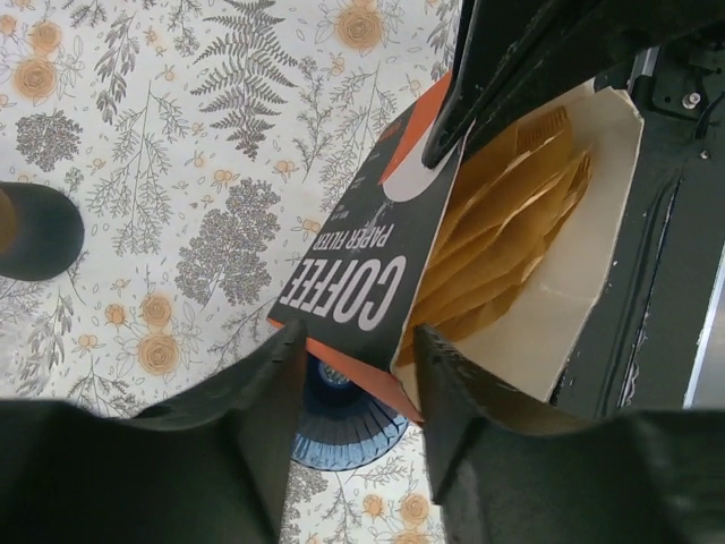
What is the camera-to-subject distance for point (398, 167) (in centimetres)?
19.6

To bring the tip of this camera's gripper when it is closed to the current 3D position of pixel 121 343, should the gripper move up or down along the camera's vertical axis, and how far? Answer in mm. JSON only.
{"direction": "down", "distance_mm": 45}

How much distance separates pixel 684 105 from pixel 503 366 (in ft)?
1.369

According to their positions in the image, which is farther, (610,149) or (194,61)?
(194,61)

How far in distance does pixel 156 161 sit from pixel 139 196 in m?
0.037

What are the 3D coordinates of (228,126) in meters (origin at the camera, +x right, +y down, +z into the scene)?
(-0.130, -0.143, 0.421)

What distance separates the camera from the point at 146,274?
41.7cm

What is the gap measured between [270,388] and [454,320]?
3.93 inches

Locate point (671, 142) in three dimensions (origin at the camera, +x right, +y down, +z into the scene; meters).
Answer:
(0.299, -0.131, 0.426)

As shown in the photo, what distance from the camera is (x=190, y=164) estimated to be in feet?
1.378

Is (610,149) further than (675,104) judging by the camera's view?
No

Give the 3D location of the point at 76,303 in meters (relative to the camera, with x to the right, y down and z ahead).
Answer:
(-0.273, 0.026, 0.416)

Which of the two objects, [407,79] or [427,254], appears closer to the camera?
[427,254]

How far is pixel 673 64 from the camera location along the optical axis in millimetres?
421

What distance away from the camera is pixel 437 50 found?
42.6 cm

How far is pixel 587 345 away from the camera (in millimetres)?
424

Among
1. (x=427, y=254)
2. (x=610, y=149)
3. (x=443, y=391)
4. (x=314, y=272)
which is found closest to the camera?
(x=443, y=391)

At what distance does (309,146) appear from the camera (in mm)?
422

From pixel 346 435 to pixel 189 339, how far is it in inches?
8.19

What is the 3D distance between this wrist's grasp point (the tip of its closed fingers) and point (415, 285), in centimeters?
3.4

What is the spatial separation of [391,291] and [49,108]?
451 mm

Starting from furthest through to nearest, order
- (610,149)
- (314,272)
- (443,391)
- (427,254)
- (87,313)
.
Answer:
(87,313) → (314,272) → (610,149) → (427,254) → (443,391)

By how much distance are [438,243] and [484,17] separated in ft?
0.248

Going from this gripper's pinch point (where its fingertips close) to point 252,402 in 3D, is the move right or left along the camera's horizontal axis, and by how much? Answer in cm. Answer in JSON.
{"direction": "left", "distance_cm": 1.9}

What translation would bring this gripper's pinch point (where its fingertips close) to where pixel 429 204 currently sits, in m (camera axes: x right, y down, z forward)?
(0.023, -0.043, -0.004)

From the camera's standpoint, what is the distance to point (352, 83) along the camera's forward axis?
1.392 ft

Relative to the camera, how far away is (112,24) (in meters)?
0.421
